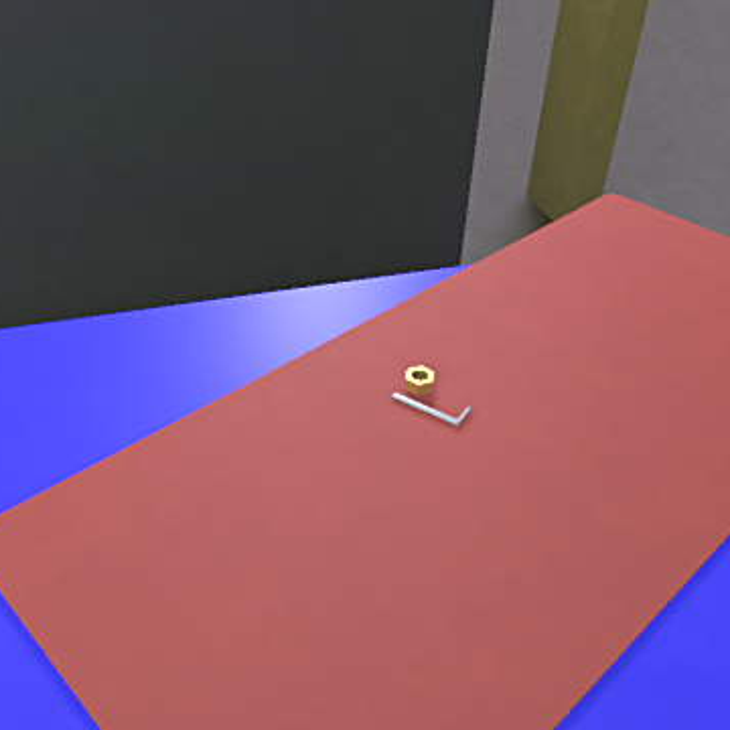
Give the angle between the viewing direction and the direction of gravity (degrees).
53
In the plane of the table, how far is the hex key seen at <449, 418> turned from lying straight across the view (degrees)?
33
